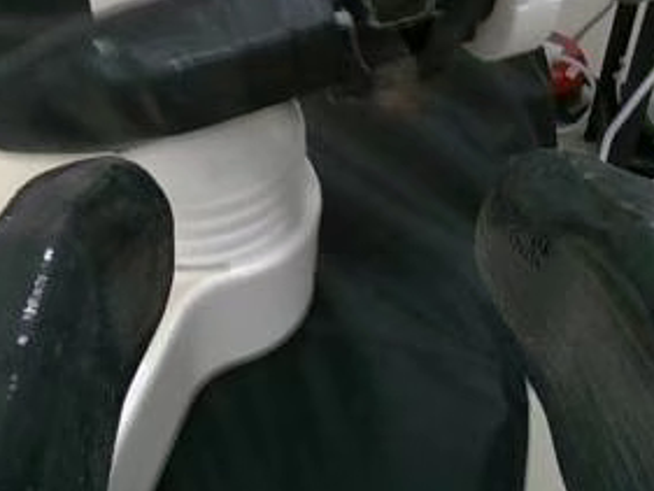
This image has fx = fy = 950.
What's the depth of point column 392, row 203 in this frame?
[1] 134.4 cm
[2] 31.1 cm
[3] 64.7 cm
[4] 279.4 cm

2

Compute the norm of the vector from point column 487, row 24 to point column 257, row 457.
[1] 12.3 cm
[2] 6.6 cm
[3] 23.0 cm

1

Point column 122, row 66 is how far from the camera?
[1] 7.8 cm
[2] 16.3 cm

2

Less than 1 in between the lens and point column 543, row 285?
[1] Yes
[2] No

2

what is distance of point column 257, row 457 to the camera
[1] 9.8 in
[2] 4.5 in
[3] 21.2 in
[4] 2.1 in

1

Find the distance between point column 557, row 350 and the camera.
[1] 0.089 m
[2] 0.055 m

1

